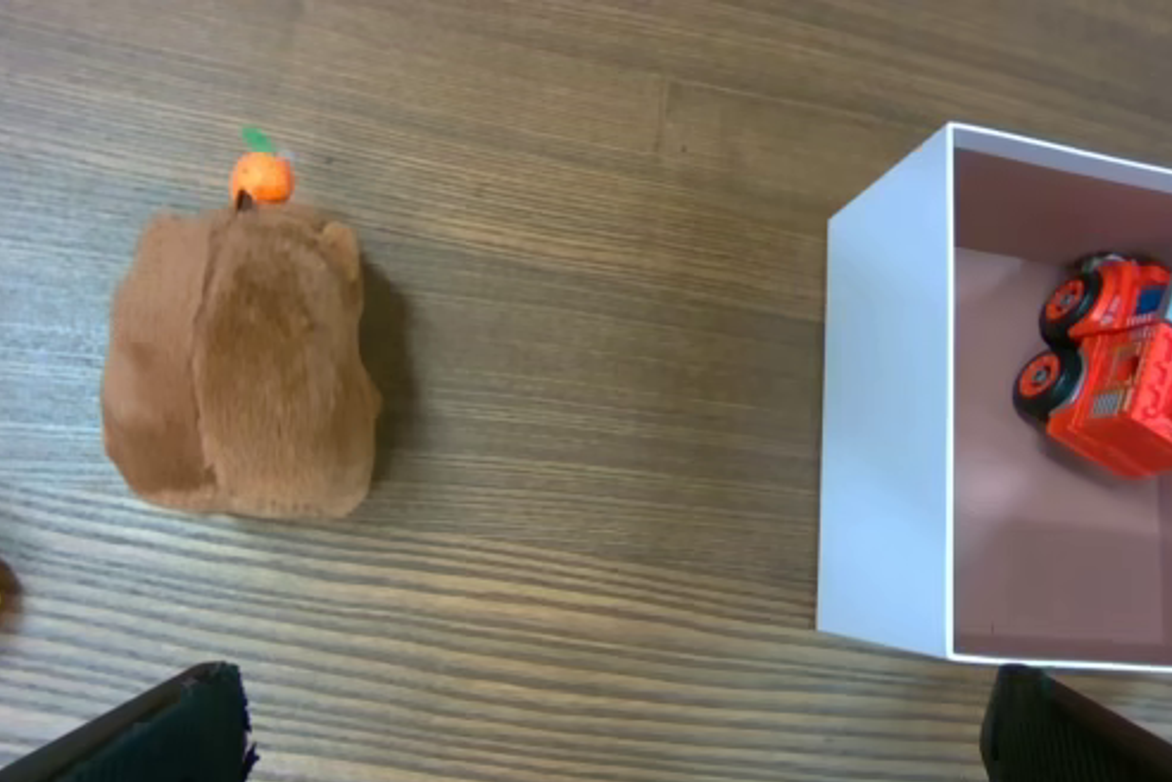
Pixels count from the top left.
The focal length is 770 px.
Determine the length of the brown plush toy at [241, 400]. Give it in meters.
Approx. 0.100 m.
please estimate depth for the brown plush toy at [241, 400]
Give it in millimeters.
Approx. 219 mm.
